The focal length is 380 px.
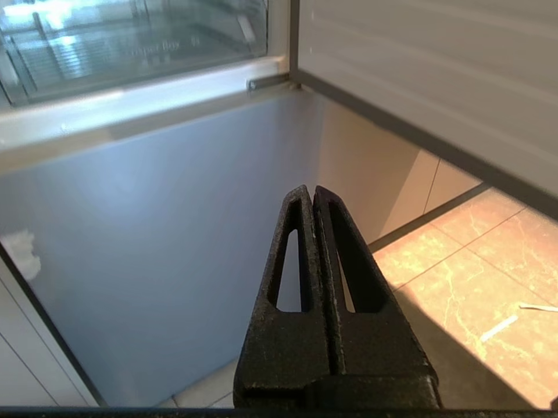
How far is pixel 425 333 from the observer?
3.953 feet

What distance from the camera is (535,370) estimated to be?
111.9cm

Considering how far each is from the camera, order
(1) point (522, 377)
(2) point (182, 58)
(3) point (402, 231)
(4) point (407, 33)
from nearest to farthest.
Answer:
1. (4) point (407, 33)
2. (2) point (182, 58)
3. (1) point (522, 377)
4. (3) point (402, 231)

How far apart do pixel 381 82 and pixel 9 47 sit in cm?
50.9

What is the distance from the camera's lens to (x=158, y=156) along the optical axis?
2.039 ft

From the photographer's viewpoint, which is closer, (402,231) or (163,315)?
(163,315)

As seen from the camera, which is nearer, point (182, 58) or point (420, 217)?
point (182, 58)

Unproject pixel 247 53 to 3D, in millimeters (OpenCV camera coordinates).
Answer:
(-59, -292, 702)

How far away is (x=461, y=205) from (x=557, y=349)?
27.75 inches

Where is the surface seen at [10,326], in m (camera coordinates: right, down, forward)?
(-0.525, 0.230, 0.731)

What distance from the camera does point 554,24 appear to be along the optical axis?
33.4 cm

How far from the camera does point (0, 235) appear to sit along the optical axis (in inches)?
21.43

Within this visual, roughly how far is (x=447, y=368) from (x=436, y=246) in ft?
1.723

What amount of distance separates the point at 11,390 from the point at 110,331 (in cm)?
27.7

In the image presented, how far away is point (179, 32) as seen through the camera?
24.44 inches

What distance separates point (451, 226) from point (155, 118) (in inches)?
53.99

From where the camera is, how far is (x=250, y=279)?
0.938 meters

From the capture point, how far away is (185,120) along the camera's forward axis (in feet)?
2.053

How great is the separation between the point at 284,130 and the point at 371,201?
575 millimetres

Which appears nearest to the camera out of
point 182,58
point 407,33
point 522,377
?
point 407,33

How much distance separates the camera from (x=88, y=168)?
22.25 inches

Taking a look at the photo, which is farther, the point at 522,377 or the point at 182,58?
the point at 522,377

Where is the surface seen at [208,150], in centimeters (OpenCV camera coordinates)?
(-12.5, -10.6, 67.2)
